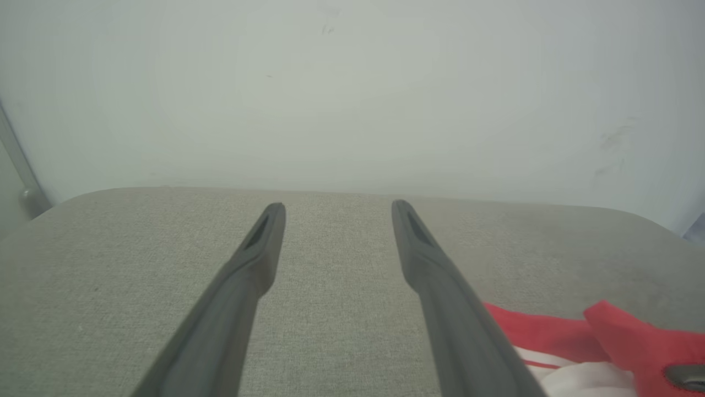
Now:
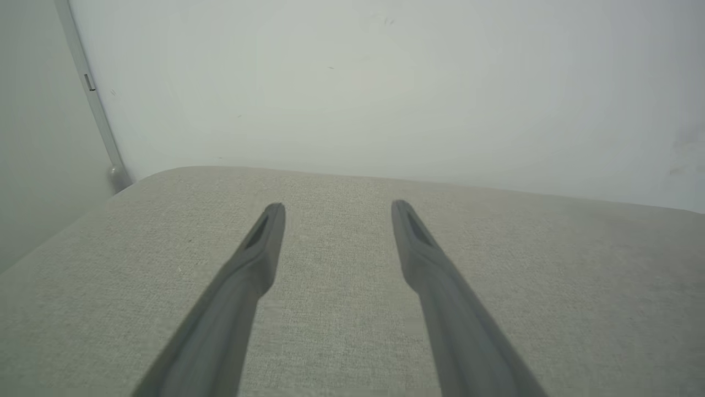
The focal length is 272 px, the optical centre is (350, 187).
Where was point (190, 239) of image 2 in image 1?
[98, 286]
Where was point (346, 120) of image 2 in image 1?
[290, 131]
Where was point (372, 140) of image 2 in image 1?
[318, 152]
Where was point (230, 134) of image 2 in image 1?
[162, 148]
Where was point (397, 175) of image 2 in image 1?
[347, 186]
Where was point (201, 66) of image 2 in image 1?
[123, 75]
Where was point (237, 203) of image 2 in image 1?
[159, 235]
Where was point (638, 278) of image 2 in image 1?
[568, 290]
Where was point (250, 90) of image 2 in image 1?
[181, 100]
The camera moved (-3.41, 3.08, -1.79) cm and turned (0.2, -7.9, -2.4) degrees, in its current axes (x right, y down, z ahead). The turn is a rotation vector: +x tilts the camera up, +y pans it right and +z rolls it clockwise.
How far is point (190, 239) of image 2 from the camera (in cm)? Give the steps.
Same point in image 1: (98, 286)
Lens distortion: too large to triangulate
Depth ≈ 30.9 cm
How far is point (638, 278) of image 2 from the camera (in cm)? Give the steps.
Same point in image 1: (568, 290)
Lens distortion: too large to triangulate
Depth ≈ 28.8 cm
